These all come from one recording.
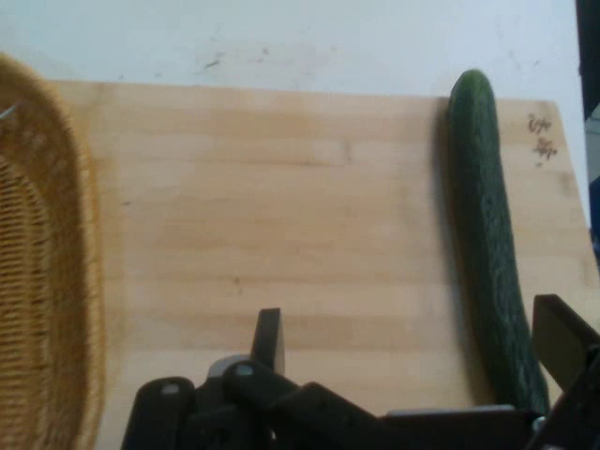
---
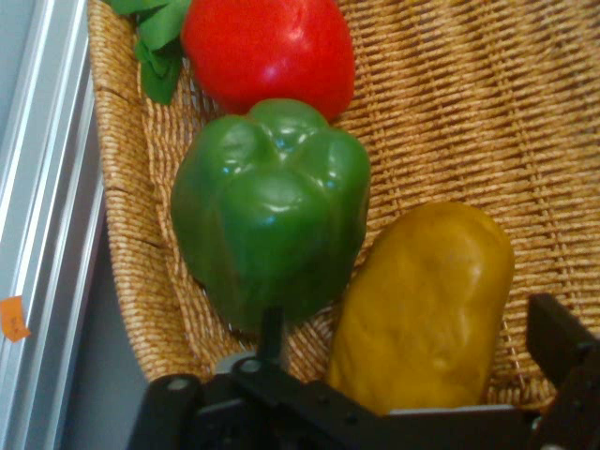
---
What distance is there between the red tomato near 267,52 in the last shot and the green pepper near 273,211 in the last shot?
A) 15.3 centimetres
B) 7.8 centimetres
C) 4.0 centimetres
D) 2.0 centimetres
B
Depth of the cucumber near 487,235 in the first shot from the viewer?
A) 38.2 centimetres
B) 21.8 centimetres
A
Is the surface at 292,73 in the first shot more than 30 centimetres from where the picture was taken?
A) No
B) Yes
B
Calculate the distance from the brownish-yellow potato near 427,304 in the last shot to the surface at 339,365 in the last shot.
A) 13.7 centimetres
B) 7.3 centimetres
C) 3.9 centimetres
C
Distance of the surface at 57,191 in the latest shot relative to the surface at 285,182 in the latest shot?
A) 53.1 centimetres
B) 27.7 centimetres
B
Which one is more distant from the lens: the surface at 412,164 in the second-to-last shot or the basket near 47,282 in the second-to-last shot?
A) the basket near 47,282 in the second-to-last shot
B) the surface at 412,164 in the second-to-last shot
B
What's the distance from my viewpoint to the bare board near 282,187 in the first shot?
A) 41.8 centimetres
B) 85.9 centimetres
A
